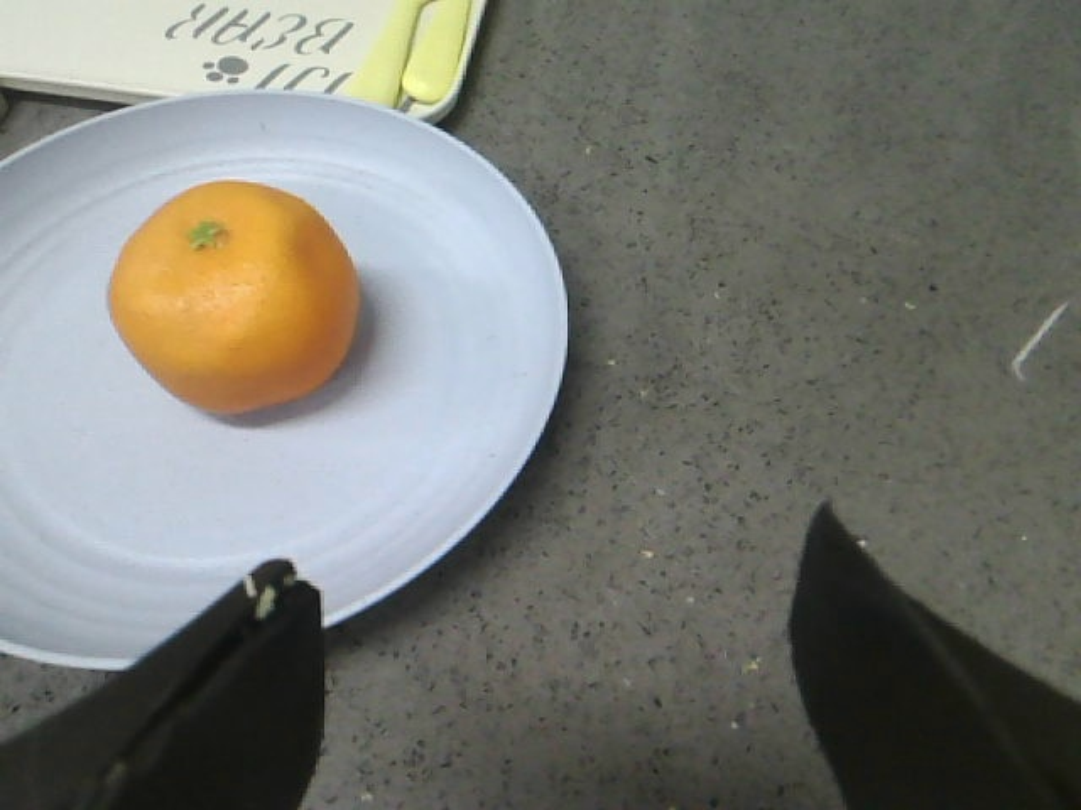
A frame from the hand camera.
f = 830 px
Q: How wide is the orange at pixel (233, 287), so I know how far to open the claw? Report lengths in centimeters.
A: That'd be about 7.1 centimeters.
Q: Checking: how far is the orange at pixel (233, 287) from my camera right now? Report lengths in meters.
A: Estimated at 0.237 meters.
